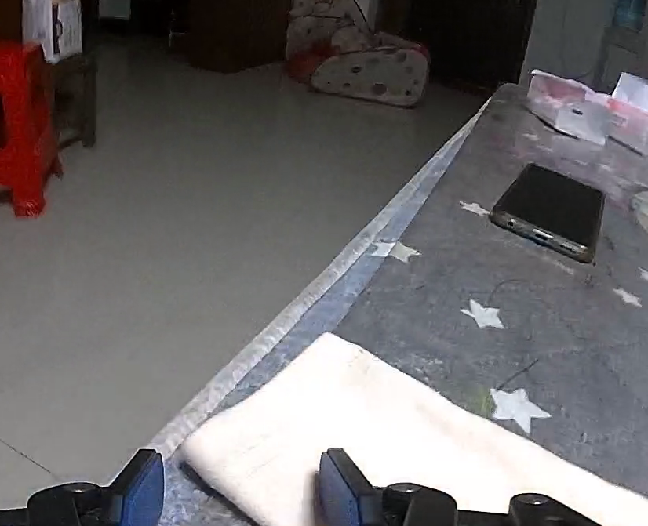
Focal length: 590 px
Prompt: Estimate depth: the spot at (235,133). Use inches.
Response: Roughly 102.1 inches

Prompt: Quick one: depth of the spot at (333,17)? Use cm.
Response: Roughly 391.9 centimeters

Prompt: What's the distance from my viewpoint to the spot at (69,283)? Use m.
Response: Roughly 1.386 meters

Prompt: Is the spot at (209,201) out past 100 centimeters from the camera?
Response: Yes

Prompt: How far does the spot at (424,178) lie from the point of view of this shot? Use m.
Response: Roughly 0.443 meters

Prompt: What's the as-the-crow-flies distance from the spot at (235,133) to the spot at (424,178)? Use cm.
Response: Roughly 226.2 centimeters

